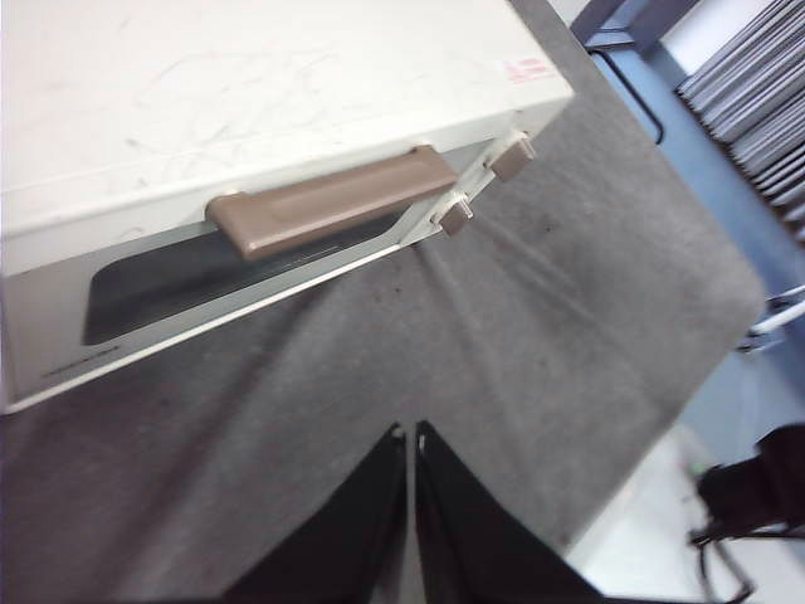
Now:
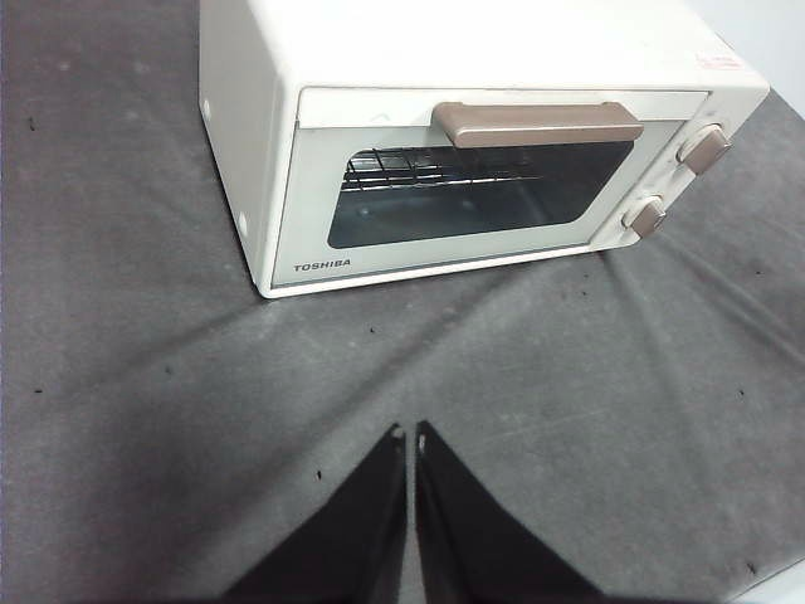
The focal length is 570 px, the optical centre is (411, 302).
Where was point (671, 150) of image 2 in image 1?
[478, 161]
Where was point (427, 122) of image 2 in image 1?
[200, 219]
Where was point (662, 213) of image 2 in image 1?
[468, 214]
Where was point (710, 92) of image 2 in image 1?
[516, 111]
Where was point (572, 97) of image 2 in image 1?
[378, 152]
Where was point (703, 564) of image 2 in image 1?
hidden
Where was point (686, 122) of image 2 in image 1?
[493, 140]
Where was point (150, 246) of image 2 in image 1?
out of view
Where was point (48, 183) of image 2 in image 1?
out of view
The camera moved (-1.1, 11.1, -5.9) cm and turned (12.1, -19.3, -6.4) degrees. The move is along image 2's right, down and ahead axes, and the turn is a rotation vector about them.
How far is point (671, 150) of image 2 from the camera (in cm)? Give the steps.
Same point in image 1: (478, 161)
Lens distortion: small
Without the rotation = (478, 161) rotated by (-12.1, 19.3, 6.4) degrees = (694, 297)
Shift in y = 297 - 150 = 147 px
Pixels from centre = 297 - 302 = -5 px
Depth = (focal length * move down - pixels from centre * move ahead) / shift = (570 * 11.1 - (-5) * (-5.9)) / 147 = (6327 - 29.5) / 147 = 6297.5 / 147 = 42.8 cm
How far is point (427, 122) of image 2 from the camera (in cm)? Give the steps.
Same point in image 1: (200, 219)
Lens distortion: small
Without the rotation = (200, 219) rotated by (-12.1, 19.3, 6.4) degrees = (405, 331)
Shift in y = 331 - 122 = 209 px
Pixels from centre = 331 - 302 = 29 px
Depth = (focal length * move down - pixels from centre * move ahead) / shift = (570 * 11.1 - 29 * (-5.9)) / 209 = (6327 - (-171.1)) / 209 = 6498.1 / 209 = 31.1 cm
